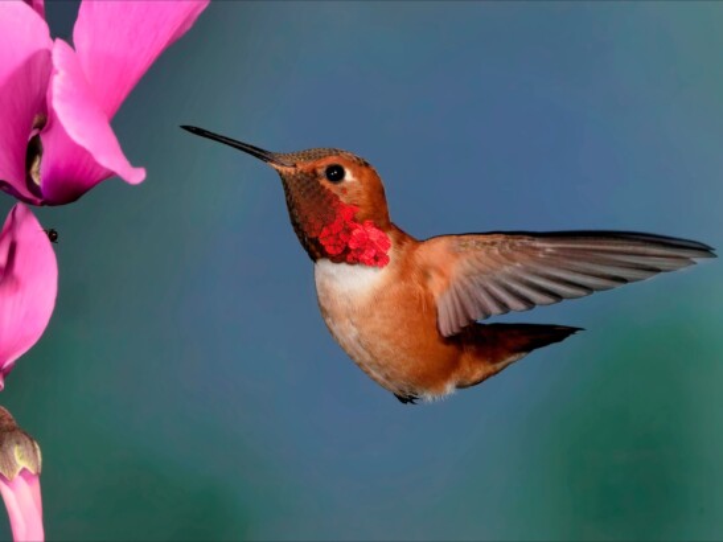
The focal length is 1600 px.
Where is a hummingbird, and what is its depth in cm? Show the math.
Position in the image: (443, 276)
Opposite edges: (185, 126), (713, 257)
Size in pixels = √((713 − 185)² + (257 − 126)²) = 544 px
Actual size ≈ 9.2 cm
Distance = focal length × actual size / size in pixels = 1600 × 9.2 / 544 = 27.1 cm
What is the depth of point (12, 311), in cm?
23.3
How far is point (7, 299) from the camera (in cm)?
23.3
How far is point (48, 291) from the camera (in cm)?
23.4
